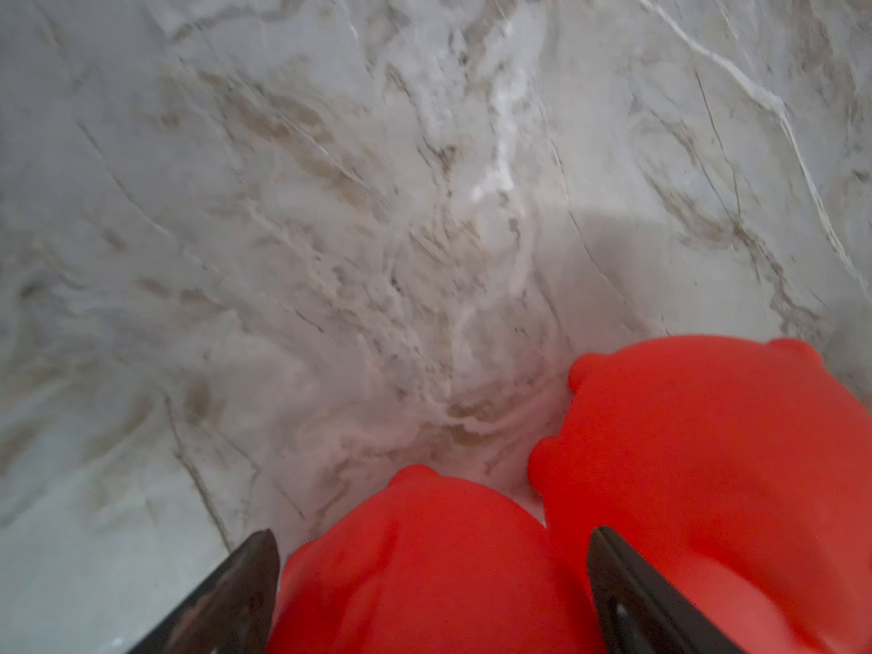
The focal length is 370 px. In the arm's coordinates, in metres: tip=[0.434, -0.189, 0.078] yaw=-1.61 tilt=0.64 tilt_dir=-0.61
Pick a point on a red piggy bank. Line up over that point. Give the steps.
Red piggy bank: pixel (716, 450)
Where the gripper would land: (436, 548)
Offset right in the image ≈ 0.080 m
Offset up in the image ≈ 0.021 m
Image right, in the arm's axes = (cos(yaw), sin(yaw)) = (cos(-1.61), sin(-1.61)) = (-0.039, -0.999)
Image up, in the arm's axes = (-sin(yaw), cos(yaw)) = (0.999, -0.039)
Move = offset right × image right + offset up × image up = 0.080 × (-0.039, -0.999) + 0.021 × (0.999, -0.039) = (0.018, -0.081) m
Goal = tip + move = (0.434, -0.189) + (0.018, -0.081) = (0.452, -0.270) m
Distance to move = √(0.018² + (-0.081)²) = 0.083 m
Lined up before moving (within 0.02 m)? 0.083 ≥ 0.02, so no
